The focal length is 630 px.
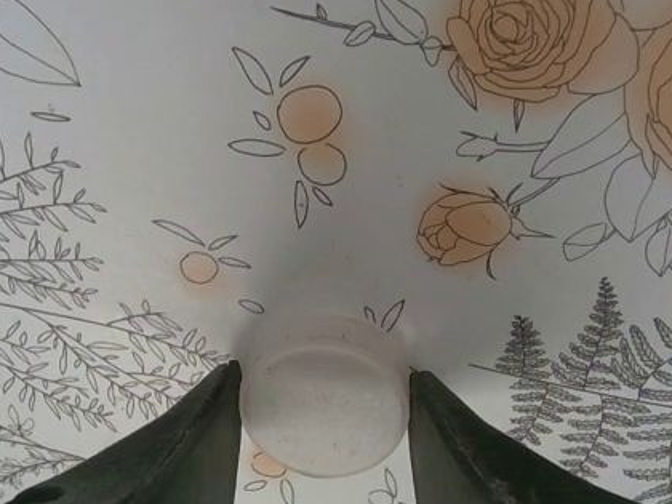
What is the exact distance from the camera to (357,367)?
0.135 m

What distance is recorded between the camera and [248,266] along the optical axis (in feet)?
0.456

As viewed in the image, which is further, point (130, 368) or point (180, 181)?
point (130, 368)

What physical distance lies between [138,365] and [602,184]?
113 millimetres

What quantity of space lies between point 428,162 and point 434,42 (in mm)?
22

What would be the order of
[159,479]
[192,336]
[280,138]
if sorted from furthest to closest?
[192,336]
[280,138]
[159,479]

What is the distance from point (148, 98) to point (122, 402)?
0.255 ft

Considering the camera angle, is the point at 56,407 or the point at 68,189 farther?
the point at 56,407

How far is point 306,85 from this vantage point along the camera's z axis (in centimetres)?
12.2

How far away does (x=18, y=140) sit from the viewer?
131mm

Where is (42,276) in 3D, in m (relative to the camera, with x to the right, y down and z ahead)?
(-0.068, 0.006, 0.144)

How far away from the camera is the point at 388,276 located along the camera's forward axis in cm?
13.8

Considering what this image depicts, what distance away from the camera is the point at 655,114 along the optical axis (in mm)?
120

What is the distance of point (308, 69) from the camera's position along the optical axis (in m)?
0.121

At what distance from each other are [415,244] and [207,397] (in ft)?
0.174

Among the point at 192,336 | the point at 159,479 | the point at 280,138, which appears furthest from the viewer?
the point at 192,336

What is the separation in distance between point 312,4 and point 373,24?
1.2 cm

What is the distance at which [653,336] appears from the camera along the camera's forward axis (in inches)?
5.47

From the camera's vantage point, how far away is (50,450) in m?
0.167

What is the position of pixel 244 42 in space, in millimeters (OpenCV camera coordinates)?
(-17, -39, 120)

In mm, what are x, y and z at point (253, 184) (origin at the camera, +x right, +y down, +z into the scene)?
(-17, -14, 131)

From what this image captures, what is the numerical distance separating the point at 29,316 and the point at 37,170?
0.123ft
